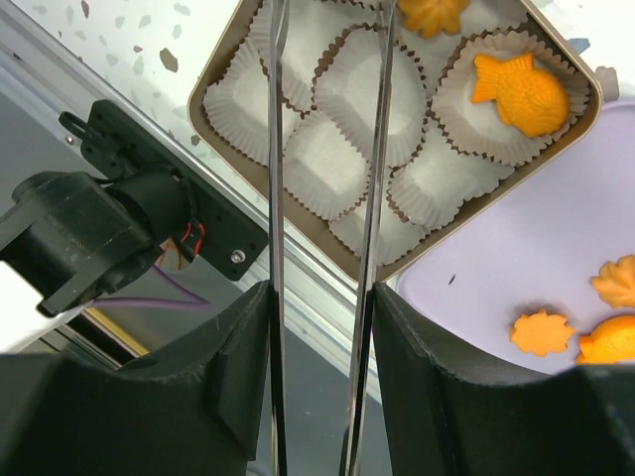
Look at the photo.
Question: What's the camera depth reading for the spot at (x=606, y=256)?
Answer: around 268 millimeters

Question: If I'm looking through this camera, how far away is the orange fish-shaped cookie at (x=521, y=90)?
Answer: around 224 millimeters

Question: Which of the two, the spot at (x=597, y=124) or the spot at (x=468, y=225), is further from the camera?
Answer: the spot at (x=468, y=225)

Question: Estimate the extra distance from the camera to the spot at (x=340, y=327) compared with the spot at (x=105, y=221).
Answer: around 131 millimeters

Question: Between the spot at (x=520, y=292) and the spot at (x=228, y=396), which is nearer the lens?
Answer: the spot at (x=228, y=396)

